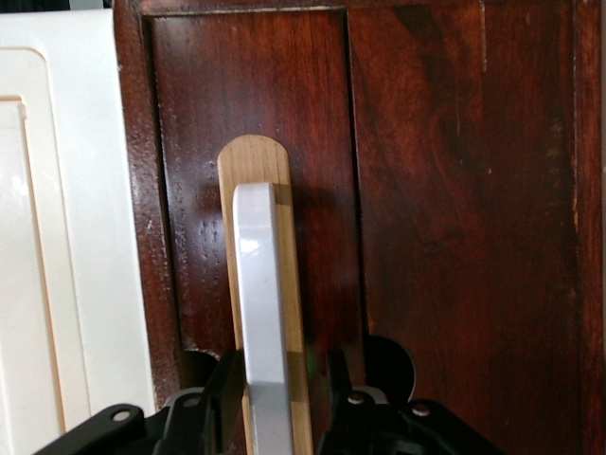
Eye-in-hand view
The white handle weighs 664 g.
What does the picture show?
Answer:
A black gripper is in front of a dark reddish-brown wooden surface with a white handle on a light wood-coloured backing, next to a cream panel.
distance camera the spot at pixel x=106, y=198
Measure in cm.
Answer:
The camera sees the spot at pixel x=106, y=198 at a depth of 15.2cm.
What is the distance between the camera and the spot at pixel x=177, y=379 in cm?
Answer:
From the look of it, the spot at pixel x=177, y=379 is 15.9cm from the camera.
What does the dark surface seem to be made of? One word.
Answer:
Wood
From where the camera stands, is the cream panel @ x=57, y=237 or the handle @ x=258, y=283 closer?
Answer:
Of the cream panel @ x=57, y=237 and the handle @ x=258, y=283, nearest the camera position is the handle.
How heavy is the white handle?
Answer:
The white handle weighs 664 g.
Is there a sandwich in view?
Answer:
No, there isn't.
